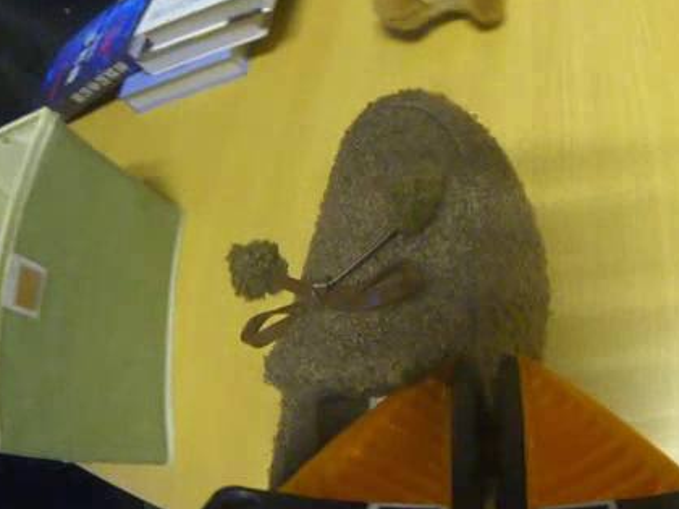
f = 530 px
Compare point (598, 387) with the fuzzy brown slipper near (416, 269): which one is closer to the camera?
The fuzzy brown slipper near (416, 269).

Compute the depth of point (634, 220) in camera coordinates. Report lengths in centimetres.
About 29.2 centimetres.

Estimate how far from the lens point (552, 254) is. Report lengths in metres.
About 0.312 metres.

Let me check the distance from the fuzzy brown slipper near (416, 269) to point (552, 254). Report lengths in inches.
About 7.4 inches.

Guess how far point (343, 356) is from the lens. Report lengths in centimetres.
About 15.2 centimetres.

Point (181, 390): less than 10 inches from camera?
No.

